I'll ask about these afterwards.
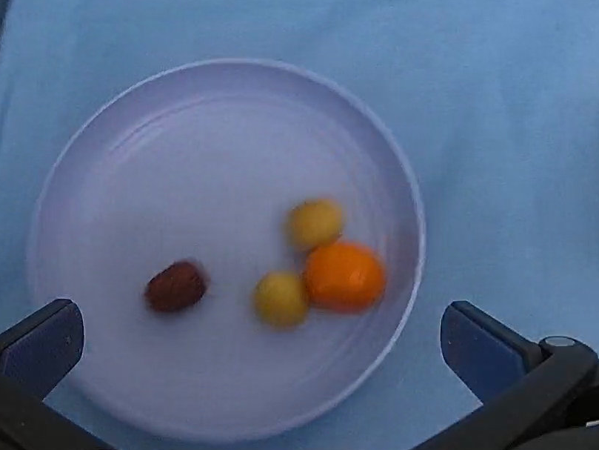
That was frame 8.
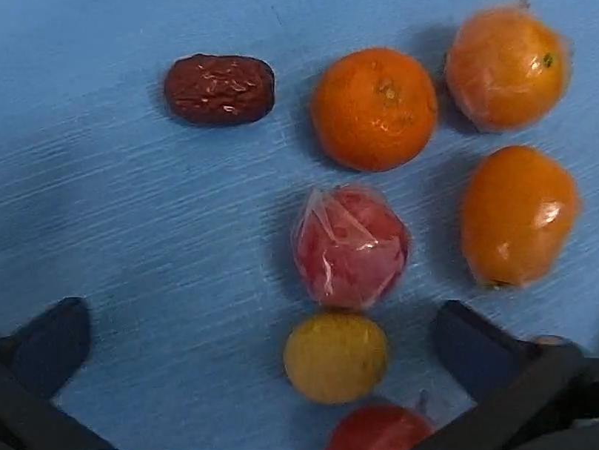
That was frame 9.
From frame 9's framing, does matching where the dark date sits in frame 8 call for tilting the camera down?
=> no
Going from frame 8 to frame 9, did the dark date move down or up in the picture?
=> up
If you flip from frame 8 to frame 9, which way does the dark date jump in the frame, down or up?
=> up
